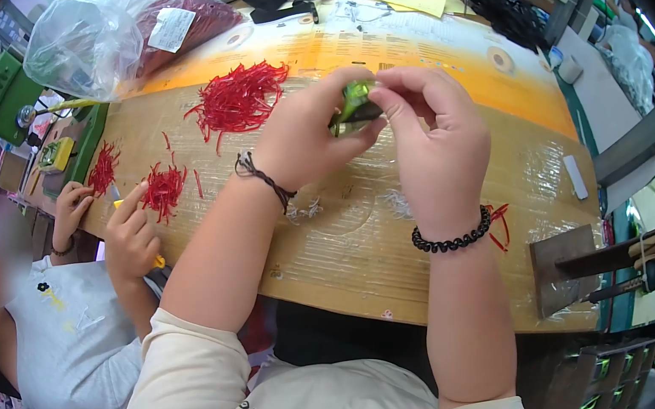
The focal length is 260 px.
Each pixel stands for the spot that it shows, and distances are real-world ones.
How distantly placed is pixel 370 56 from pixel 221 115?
255mm

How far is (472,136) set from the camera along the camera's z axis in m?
0.138

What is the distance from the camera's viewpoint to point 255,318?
2.518 ft

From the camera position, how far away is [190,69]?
42.9cm

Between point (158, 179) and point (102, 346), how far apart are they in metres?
0.289

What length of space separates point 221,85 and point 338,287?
35.5 cm

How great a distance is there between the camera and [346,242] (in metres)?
0.294

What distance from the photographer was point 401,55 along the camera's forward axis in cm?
37.5

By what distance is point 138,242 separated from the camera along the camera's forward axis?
25.5 centimetres

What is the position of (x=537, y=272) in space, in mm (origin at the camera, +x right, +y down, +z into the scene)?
(275, 79, 249)

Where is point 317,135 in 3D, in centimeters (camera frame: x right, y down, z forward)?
(-0.8, -5.7, 21.1)

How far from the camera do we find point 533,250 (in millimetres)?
260

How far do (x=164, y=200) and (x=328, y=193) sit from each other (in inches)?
9.48

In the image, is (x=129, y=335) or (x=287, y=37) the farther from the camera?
(x=287, y=37)

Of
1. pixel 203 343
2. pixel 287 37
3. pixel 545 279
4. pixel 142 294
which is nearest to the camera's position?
pixel 203 343

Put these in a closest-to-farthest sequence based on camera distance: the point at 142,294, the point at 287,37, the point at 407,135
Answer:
1. the point at 407,135
2. the point at 142,294
3. the point at 287,37

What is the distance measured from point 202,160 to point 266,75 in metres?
0.168

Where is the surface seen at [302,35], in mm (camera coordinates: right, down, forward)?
(-40, -319, 414)

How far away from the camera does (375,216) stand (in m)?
0.301

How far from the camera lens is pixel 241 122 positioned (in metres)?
0.359

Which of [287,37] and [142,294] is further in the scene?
[287,37]

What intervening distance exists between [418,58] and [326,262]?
1.178ft
